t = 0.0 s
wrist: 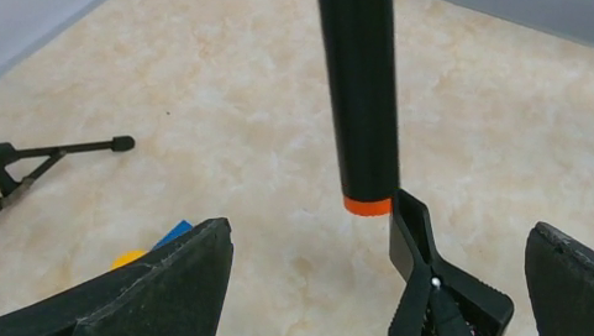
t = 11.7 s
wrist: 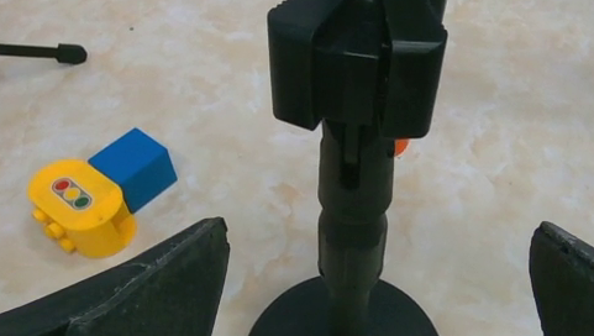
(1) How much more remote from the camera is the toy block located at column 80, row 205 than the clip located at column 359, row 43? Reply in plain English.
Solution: The difference in camera distance, the toy block located at column 80, row 205 minus the clip located at column 359, row 43, is 22.0 cm.
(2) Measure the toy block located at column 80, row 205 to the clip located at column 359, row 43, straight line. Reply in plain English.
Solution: The toy block located at column 80, row 205 and the clip located at column 359, row 43 sit about 26.4 cm from each other.
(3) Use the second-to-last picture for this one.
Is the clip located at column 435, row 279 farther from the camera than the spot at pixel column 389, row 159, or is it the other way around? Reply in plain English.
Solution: From the camera's viewpoint, the farther of the clip located at column 435, row 279 and the spot at pixel column 389, row 159 is the spot at pixel column 389, row 159.
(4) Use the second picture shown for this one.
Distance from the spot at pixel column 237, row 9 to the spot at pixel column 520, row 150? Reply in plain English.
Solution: Straight-line distance, the spot at pixel column 520, row 150 to the spot at pixel column 237, row 9: 29.6 cm.
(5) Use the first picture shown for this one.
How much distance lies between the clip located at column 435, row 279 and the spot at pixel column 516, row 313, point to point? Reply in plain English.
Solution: The segment joining the clip located at column 435, row 279 and the spot at pixel column 516, row 313 has a length of 26.9 cm.
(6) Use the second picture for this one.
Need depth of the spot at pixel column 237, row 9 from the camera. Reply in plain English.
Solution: The spot at pixel column 237, row 9 appears at a camera distance of 52.2 cm.
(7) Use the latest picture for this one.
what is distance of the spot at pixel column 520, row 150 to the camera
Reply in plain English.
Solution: The spot at pixel column 520, row 150 is at a depth of 38.8 cm.
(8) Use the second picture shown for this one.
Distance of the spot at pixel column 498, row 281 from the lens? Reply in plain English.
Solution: In camera coordinates, the spot at pixel column 498, row 281 has a depth of 31.8 cm.
